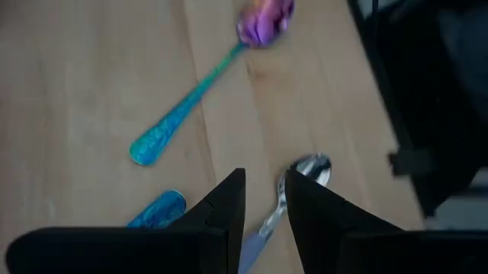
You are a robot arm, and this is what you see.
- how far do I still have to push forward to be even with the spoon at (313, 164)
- 10 centimetres
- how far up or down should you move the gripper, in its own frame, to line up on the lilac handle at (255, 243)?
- down: 8 centimetres
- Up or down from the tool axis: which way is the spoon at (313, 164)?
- down
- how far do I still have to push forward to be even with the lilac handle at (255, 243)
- 5 centimetres
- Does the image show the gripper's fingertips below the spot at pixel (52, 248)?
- no
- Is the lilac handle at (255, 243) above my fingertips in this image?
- no
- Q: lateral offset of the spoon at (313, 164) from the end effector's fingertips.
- right: 5 centimetres
